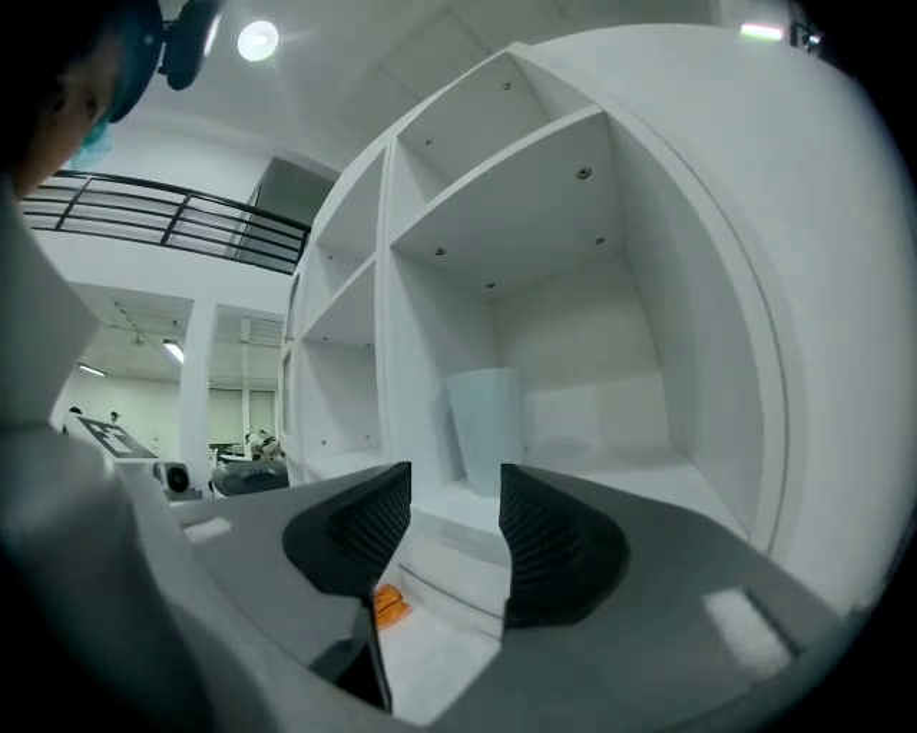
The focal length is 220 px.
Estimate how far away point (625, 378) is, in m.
0.266
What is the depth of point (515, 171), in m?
0.151
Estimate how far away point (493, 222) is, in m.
0.215
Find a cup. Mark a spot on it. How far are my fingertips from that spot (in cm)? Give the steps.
Where the fingertips would meet: at (445, 466), depth ≈ 10.7 cm
Cup: at (487, 417), depth ≈ 19.5 cm
Ahead = object depth - fingertip depth = 19.5 - 10.7 = 8.8 cm
Right of the fingertips ≈ 3.4 cm
Down from the fingertips ≈ -0.5 cm
Distance = √(ahead² + right² + down²) = √(8.8² + 3.4² + (-0.5)²) = 9.4 cm
